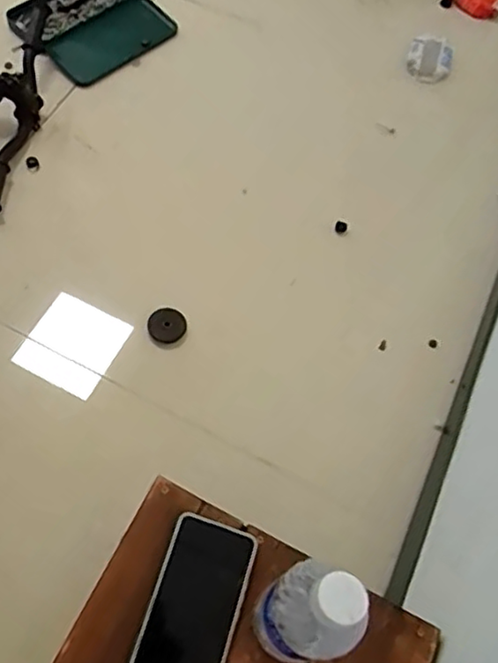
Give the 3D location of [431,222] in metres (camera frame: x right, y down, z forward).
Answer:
(0.288, -0.176, 1.057)

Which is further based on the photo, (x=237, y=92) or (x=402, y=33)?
(x=402, y=33)

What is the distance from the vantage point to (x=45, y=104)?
107.7cm

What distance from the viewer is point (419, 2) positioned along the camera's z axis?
4.417ft

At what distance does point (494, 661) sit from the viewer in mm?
1047

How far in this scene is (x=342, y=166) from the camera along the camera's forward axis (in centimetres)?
109.5

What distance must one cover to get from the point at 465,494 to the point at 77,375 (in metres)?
0.676

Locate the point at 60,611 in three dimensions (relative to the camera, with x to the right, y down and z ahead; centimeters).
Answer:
(-23.2, 34.4, 75.2)

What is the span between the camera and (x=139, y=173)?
105.5 centimetres

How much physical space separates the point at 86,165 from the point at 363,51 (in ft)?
1.964

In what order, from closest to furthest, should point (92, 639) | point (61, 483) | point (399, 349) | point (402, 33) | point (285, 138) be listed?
point (92, 639)
point (61, 483)
point (399, 349)
point (285, 138)
point (402, 33)

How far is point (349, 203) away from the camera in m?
1.042

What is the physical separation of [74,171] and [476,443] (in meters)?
0.802

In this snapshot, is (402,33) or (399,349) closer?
(399,349)

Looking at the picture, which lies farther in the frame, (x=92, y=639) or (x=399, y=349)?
(x=399, y=349)

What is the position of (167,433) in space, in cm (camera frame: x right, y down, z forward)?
(-11.2, 13.8, 84.3)

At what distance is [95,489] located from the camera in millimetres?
827

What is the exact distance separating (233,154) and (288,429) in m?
0.491

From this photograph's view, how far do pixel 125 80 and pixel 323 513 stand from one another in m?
0.830

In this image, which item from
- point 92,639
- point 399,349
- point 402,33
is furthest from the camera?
point 402,33

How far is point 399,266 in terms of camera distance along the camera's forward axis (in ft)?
3.297

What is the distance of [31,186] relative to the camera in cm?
100.7

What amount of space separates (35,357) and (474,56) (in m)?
1.066
